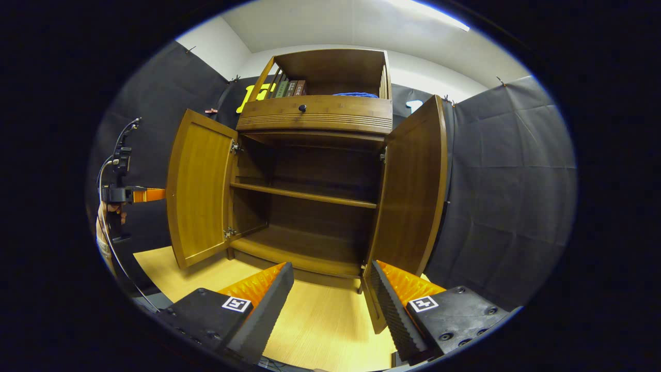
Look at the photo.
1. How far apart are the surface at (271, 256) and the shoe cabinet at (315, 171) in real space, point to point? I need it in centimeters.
My estimate is 50.5 cm.
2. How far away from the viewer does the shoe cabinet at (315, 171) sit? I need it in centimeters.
Roughly 83.8 cm.
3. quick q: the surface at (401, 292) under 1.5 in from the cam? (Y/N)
N.
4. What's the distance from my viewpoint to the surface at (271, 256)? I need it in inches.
Maybe 21.8 in.
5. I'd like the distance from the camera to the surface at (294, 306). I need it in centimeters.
The depth is 38.5 cm.
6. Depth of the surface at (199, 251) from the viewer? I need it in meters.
That's 0.372 m.
